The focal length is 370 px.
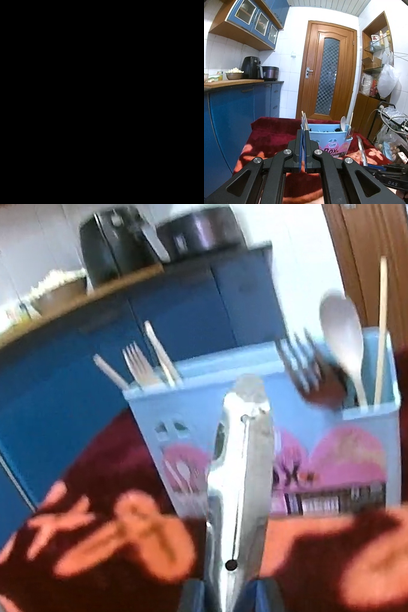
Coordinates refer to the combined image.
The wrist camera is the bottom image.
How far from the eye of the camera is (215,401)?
0.785 ft

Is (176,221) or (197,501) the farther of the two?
(176,221)

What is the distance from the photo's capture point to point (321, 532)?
224mm

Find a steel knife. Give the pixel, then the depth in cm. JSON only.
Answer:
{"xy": [241, 465], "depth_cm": 11.3}

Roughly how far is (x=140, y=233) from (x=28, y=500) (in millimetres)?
884

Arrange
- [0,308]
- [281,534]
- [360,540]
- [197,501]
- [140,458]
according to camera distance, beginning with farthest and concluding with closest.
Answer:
[0,308], [140,458], [197,501], [281,534], [360,540]

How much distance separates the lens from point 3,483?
64.9cm

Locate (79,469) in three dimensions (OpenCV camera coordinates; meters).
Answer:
(-0.161, 0.073, 0.449)

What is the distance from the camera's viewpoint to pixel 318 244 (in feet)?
4.283

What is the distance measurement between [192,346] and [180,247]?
50.0cm

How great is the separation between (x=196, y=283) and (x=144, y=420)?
0.928 metres

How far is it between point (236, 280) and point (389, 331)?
61.8cm

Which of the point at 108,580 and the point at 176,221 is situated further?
the point at 176,221

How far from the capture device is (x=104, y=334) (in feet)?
2.809

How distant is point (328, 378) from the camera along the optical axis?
0.644ft

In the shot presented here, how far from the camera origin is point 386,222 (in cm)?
110.7

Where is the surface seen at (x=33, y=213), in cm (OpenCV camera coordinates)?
(-64.9, -79.0, 117.3)

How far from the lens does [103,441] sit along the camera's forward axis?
0.503 metres
